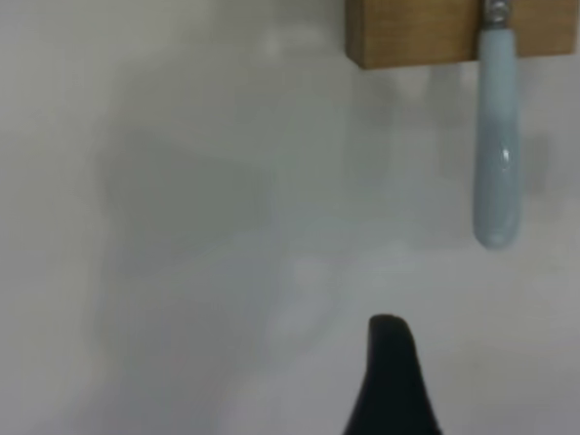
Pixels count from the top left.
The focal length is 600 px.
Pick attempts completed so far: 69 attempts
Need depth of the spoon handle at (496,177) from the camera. 16.5 cm, roughly.
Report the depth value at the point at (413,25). Its depth is about 16.9 cm.
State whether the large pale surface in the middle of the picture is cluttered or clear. The middle of the pale surface is clear.
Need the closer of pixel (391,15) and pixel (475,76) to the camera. Pixel (391,15) is the nearer one.
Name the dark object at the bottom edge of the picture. a black gripper finger
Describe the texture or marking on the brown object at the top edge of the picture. wood grain
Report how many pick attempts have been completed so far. 69 attempts
